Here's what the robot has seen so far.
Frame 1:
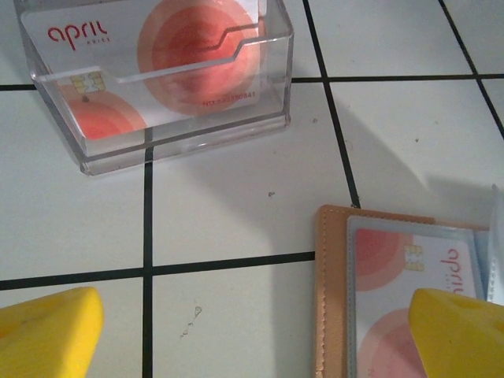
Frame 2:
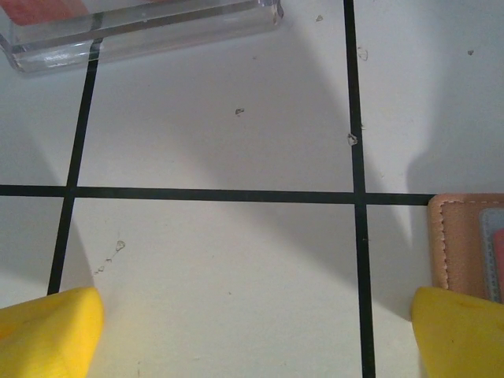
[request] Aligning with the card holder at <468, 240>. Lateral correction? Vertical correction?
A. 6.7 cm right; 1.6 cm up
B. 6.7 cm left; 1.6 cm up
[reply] A.
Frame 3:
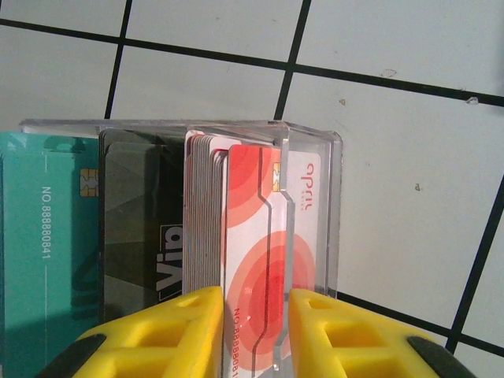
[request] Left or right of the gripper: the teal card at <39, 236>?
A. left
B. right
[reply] A.
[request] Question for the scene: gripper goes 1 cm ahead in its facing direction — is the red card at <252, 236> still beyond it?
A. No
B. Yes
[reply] B.
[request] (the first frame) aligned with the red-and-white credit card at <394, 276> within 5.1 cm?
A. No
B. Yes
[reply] A.
